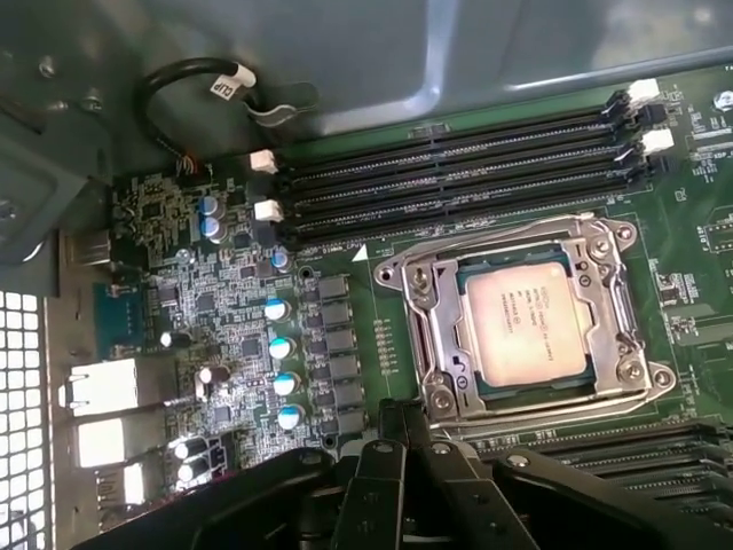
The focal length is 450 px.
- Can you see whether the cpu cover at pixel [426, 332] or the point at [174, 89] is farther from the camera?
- The more distant is the cpu cover at pixel [426, 332].
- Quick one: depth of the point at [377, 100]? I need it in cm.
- About 17.9cm from the camera.
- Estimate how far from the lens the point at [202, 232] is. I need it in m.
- Its depth is about 0.189m.
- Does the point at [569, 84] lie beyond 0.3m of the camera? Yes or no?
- no
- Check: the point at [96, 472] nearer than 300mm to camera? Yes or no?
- yes
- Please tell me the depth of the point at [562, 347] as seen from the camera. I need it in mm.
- The depth is 163mm.
